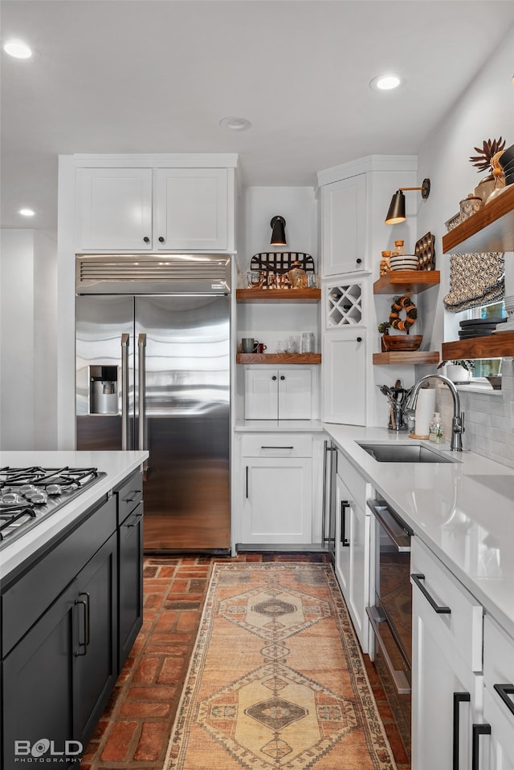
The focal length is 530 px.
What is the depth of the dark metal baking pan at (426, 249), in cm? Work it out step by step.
Edge pixels: (428, 232), (429, 271)
Real size ~ 24.7 cm
Size in the image = sqrt((429 - 428)**2 + (271 - 232)**2) = 39 px
Distance = focal length * real size / size in the image = 530 * 24.7 / 39 = 335.7 cm
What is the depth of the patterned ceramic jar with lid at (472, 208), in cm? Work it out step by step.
Edge pixels: (459, 215), (481, 198)
Real size ~ 10.1 cm
Size in the image = sqrt((481 - 459)**2 + (215 - 198)**2) = 28 px
Distance = focal length * real size / size in the image = 530 * 10.1 / 28 = 191.2 cm
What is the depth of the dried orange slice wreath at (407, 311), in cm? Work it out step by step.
Edge pixels: (403, 296), (403, 332)
Real size ~ 24.7 cm
Size in the image = 332 - 296 = 36 px
Distance = focal length * real size / size in the image = 530 * 24.7 / 36 = 363.6 cm
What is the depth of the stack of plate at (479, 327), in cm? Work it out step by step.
Edge pixels: (459, 328), (506, 322)
Real size ~ 18.0 cm
Size in the image = sqrt((506 - 459)**2 + (328 - 322)**2) = 47 px
Distance = focal length * real size / size in the image = 530 * 18.0 / 47 = 203.0 cm
